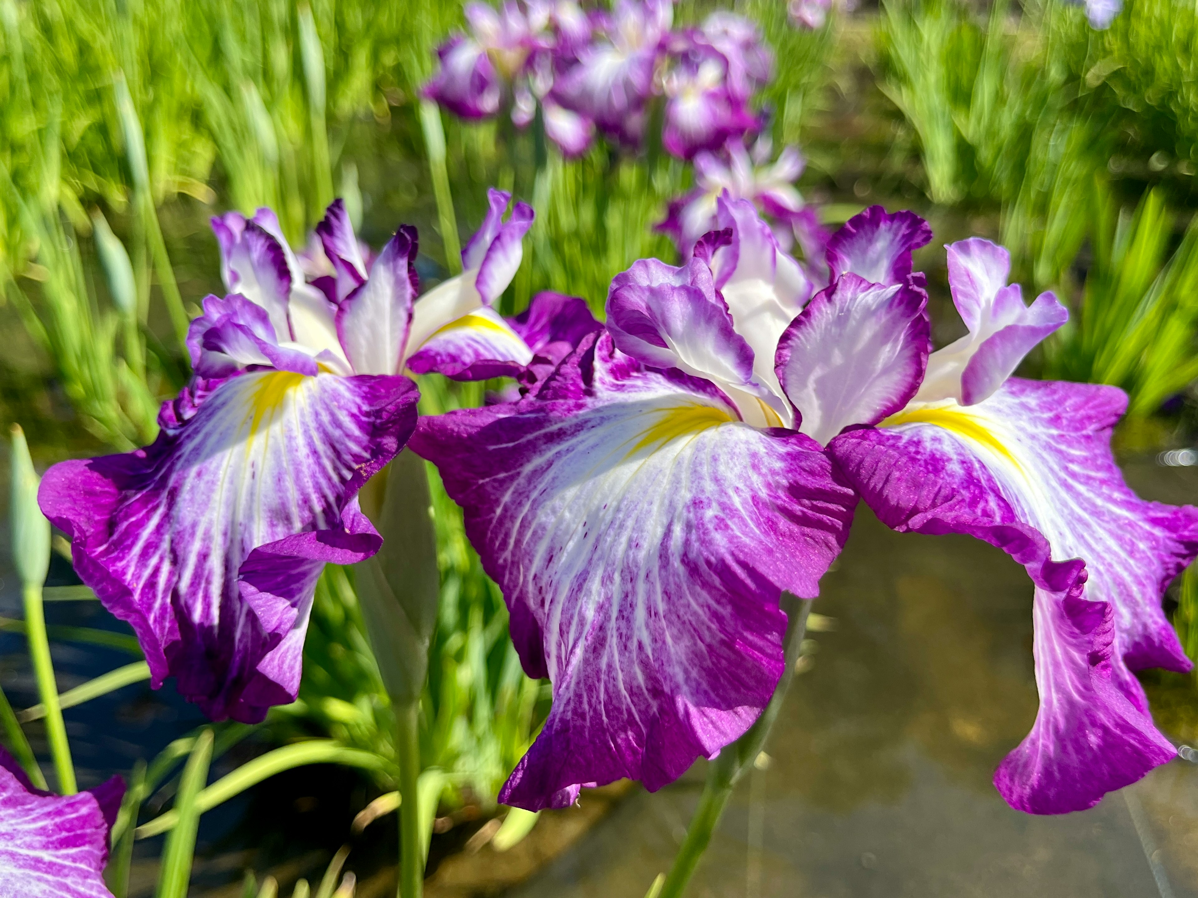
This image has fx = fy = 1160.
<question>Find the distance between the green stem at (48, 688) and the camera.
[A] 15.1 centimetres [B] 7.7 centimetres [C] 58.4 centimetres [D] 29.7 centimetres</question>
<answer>D</answer>
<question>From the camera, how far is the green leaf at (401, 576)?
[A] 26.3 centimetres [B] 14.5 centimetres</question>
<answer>A</answer>
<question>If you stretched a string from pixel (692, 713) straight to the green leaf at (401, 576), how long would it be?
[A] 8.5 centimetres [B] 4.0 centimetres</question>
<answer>A</answer>
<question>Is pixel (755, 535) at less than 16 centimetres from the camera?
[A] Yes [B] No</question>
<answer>B</answer>
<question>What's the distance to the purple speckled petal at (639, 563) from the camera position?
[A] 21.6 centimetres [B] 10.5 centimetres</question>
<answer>A</answer>
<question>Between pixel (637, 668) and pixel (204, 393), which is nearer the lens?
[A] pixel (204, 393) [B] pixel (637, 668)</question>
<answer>B</answer>
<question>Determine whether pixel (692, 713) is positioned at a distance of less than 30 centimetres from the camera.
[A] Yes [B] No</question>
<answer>A</answer>
